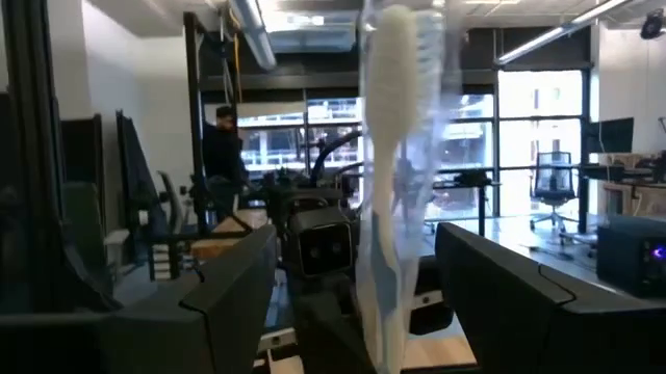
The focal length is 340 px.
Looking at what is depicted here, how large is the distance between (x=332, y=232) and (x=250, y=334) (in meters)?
0.184

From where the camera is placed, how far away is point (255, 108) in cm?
404.1

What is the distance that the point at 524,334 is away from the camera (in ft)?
0.219

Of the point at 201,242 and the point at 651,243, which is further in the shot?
the point at 651,243

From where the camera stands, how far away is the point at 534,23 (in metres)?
4.068

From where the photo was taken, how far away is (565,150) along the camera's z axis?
4331 millimetres

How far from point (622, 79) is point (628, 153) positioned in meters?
1.527

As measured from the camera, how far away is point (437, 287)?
0.904 feet

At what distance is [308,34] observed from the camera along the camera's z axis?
388.8 centimetres

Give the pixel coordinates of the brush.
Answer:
(393, 83)

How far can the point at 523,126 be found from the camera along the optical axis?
436.6 cm

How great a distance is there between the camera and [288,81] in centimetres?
404.5

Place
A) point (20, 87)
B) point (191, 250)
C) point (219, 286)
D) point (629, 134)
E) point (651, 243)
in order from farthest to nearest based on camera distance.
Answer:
point (629, 134)
point (651, 243)
point (191, 250)
point (20, 87)
point (219, 286)

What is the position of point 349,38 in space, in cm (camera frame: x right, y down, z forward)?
(21.0, -169.5, 395.5)

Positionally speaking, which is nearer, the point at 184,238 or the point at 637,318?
the point at 637,318

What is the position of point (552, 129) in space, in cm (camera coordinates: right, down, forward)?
(285.5, -70.3, 434.1)

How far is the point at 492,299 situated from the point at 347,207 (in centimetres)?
20.7
